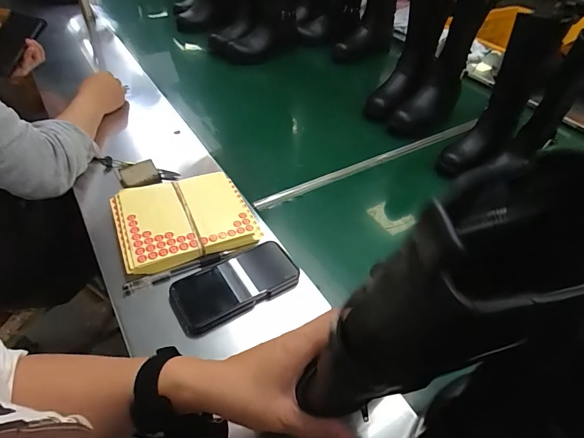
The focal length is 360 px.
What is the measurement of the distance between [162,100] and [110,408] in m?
2.578

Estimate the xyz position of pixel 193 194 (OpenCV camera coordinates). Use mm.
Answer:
(-167, -41, 610)

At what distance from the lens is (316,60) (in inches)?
46.26

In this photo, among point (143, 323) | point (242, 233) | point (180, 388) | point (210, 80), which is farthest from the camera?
point (210, 80)

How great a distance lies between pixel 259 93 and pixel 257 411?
3.895ft

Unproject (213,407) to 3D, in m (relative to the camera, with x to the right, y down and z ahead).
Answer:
(-0.061, 0.145, 0.277)

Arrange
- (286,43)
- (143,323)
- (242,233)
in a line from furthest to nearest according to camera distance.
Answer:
(286,43)
(242,233)
(143,323)

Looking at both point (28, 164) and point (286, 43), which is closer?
point (28, 164)

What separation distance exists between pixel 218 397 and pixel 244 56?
1.060m

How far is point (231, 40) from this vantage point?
1.071m

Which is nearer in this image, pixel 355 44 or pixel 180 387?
pixel 180 387

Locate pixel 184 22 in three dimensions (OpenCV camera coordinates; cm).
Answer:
(-38.4, -70.3, 128.7)

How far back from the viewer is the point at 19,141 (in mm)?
518

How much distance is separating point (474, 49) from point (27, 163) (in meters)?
1.318

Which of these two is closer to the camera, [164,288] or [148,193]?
[164,288]

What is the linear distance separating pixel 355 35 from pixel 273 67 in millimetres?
297

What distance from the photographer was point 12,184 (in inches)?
21.19

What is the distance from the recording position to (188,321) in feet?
1.437

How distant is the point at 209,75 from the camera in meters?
1.431

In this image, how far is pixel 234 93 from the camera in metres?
1.378

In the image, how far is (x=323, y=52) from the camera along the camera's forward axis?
1162mm

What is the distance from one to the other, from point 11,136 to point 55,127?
0.078 metres

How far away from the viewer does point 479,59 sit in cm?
121.4
